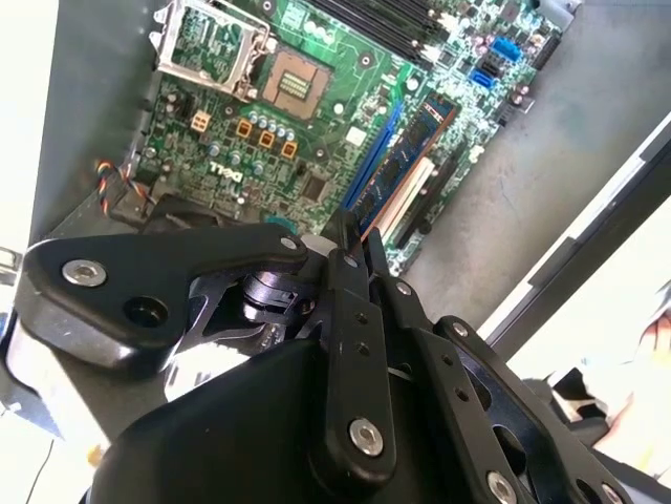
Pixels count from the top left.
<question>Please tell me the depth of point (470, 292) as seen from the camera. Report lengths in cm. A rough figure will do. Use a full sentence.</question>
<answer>The distance between the lens and point (470, 292) is 30 cm.</answer>
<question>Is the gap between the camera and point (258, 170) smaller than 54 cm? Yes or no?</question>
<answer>yes</answer>
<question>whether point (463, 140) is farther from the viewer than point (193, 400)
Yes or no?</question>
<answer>yes</answer>
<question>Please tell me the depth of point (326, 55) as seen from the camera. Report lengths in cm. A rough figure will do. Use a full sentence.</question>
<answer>The estimated depth of point (326, 55) from the camera is 29 cm.</answer>
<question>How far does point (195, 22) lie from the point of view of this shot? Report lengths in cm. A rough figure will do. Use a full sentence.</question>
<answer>The z-distance from the camera to point (195, 22) is 27 cm.</answer>
